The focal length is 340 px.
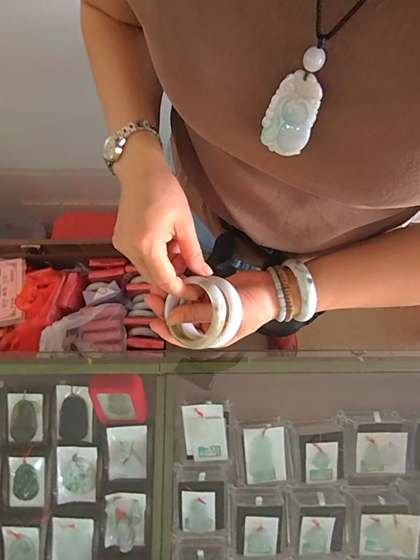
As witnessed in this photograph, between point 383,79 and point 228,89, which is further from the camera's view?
point 228,89

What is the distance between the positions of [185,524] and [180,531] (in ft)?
0.107

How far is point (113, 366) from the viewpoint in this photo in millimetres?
444

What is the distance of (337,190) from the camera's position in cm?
24.4

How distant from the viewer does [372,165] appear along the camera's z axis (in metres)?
0.210

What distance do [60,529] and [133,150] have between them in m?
0.483

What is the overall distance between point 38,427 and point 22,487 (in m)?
0.079

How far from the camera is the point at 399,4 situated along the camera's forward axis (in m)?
0.152

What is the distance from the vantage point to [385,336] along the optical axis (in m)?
1.324

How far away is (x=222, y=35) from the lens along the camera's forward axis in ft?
0.623

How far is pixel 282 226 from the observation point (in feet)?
1.116

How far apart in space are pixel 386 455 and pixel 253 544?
0.699ft

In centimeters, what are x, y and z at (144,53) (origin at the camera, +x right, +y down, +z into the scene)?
(-6.7, -23.5, 34.8)

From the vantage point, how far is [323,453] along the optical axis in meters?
0.455

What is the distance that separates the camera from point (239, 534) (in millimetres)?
447

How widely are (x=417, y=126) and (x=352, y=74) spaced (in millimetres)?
46

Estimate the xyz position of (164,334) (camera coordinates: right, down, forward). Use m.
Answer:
(-0.046, 0.055, 0.339)

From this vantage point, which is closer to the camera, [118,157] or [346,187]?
[346,187]

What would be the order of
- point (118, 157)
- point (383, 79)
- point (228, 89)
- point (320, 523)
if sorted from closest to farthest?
point (383, 79) < point (228, 89) < point (118, 157) < point (320, 523)

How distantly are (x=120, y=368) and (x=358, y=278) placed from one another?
0.311 meters

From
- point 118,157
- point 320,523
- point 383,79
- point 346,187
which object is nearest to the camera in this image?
point 383,79

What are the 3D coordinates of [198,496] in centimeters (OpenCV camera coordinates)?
(-1.6, 28.3, 44.0)

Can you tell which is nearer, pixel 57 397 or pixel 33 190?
pixel 57 397
